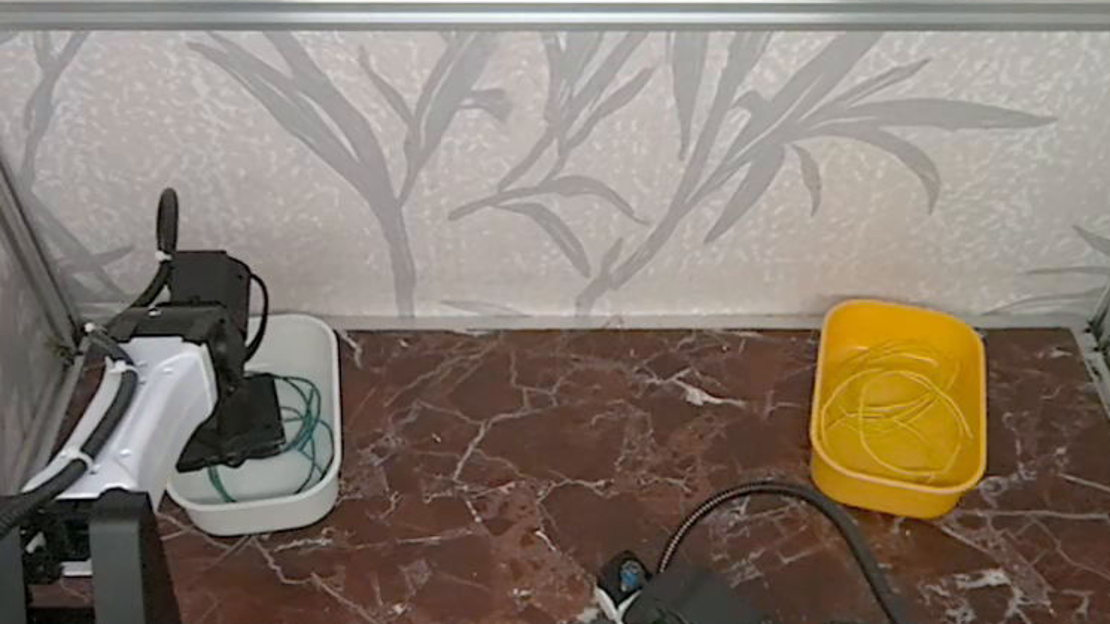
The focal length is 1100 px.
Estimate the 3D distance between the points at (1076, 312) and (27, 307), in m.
1.19
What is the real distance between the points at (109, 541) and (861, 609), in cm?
69.3
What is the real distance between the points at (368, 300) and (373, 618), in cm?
41.3
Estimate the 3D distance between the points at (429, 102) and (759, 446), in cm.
48.0
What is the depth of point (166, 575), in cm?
60.5
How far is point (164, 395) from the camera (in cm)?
68.4
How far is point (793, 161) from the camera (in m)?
1.13
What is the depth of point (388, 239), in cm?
119.6
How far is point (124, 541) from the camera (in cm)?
57.1
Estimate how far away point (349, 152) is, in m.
1.10
